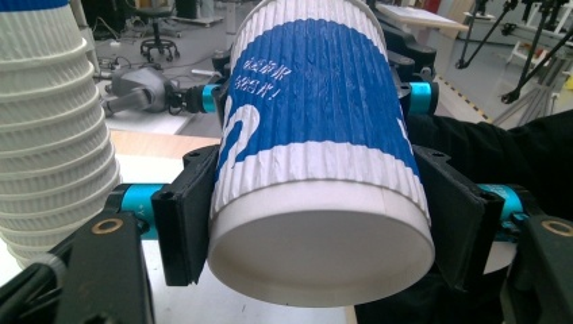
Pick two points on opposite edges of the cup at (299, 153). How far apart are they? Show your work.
Real size ≈ 5.3 cm
Endpoints: (220, 153), (411, 153)
Apparent size = 411 - 220 = 191 px
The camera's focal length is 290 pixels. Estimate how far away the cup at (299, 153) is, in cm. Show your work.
Distance = focal length * real size / apparent size = 290 * 5.3 / 191 = 8.0 cm
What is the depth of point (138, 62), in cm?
264.3
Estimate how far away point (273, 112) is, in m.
0.079
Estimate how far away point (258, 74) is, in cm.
9.0
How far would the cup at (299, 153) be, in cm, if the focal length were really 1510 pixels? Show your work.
Distance = focal length * real size / apparent size = 1510 * 5.3 / 191 = 41.9 cm
